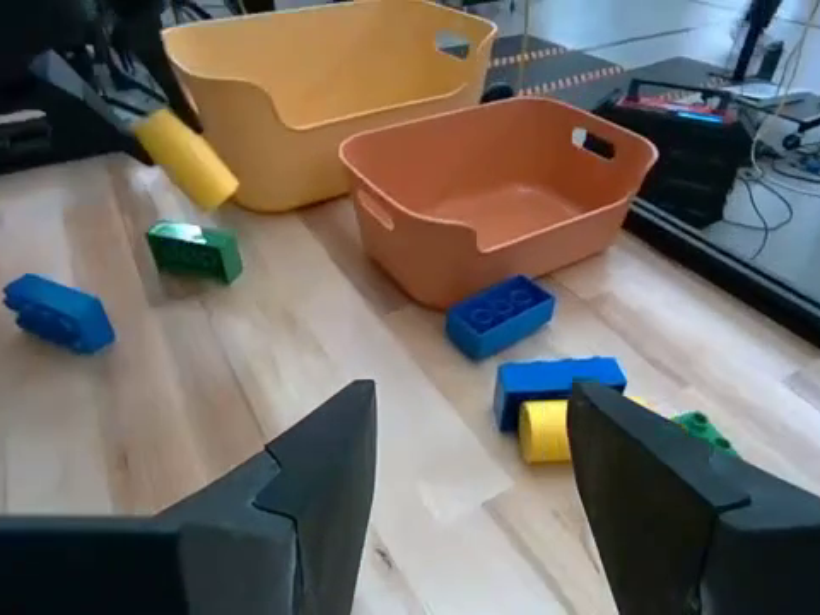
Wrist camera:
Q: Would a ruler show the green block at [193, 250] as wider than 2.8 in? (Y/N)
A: N.
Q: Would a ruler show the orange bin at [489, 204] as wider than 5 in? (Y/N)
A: Y.
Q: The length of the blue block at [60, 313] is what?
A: 2.8 in.
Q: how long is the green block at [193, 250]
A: 2.6 in.
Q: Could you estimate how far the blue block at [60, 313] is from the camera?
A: 12.8 in.
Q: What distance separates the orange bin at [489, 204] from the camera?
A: 19.0 in.
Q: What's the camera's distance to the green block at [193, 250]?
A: 15.3 in.
